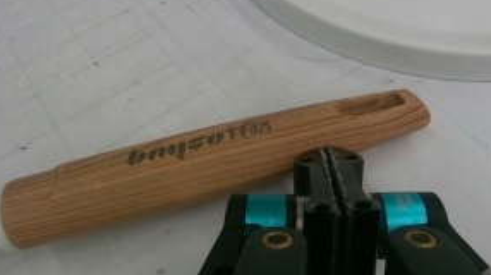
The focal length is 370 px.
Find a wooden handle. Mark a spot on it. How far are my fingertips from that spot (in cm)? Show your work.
Where the fingertips would meet: pixel (316, 188), depth: about 11.2 cm
Wooden handle: pixel (146, 179), depth: about 10.0 cm
Forward = object depth - fingertip depth = 10.0 - 11.2 = -1.2 cm
Right of the fingertips: about -4.6 cm
Down from the fingertips: about -0.3 cm
Distance = sqrt(forward^2 + right^2 + down^2) = sqrt((-1.2)^2 + (-4.6)^2 + (-0.3)^2) = 4.8 cm
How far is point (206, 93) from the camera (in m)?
0.13
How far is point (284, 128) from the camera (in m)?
0.10
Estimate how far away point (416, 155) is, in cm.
11.9
